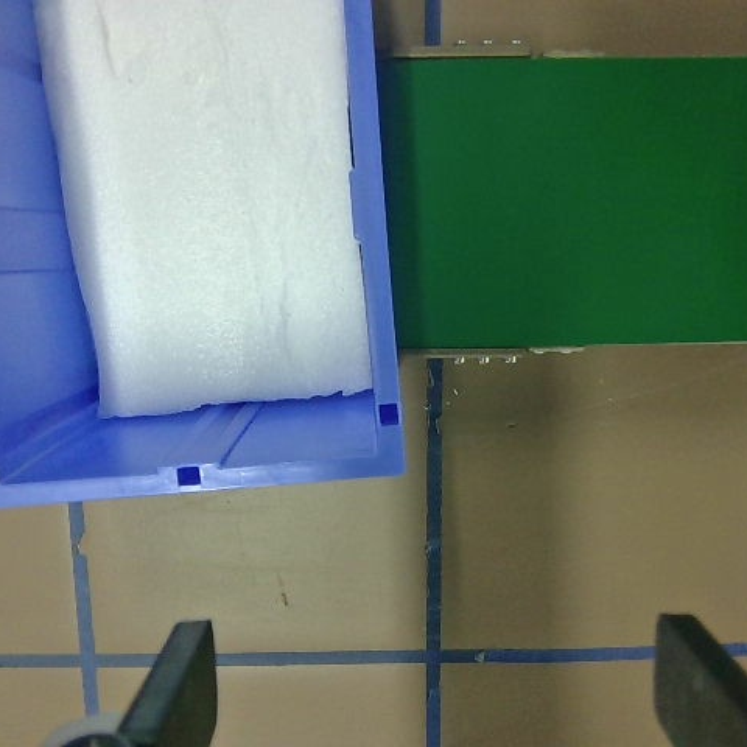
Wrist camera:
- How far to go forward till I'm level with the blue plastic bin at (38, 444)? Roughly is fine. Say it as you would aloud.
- twenty-one centimetres
